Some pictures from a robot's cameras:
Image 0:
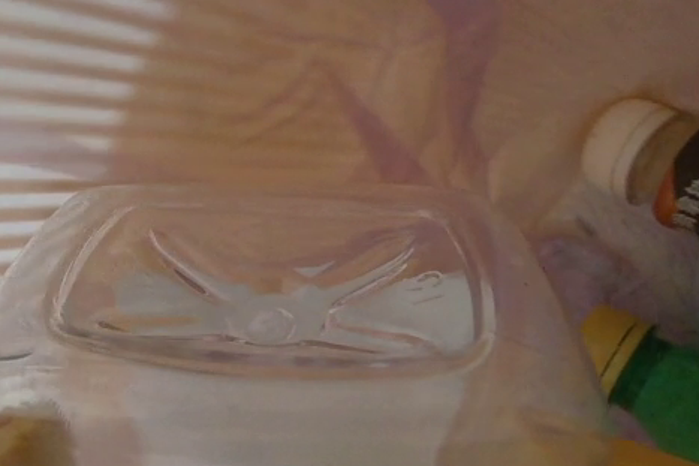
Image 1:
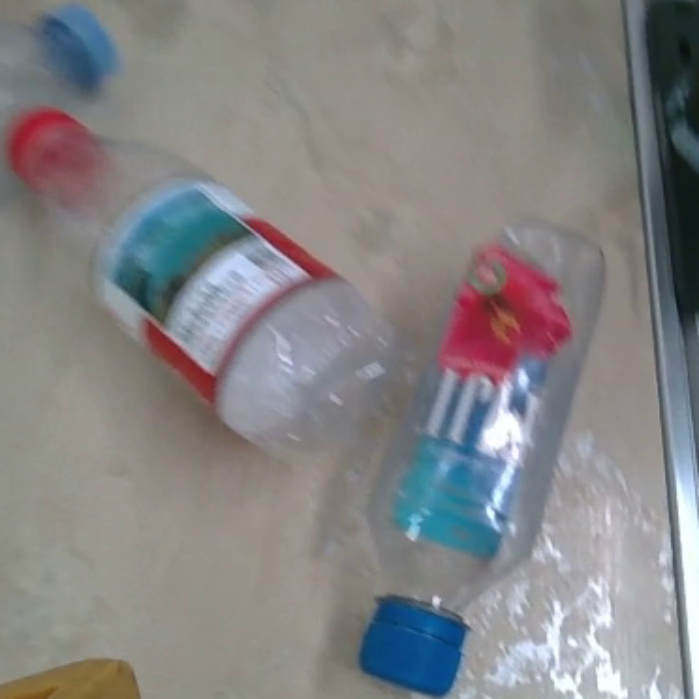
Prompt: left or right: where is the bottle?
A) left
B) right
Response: B

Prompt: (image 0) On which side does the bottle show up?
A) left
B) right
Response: B

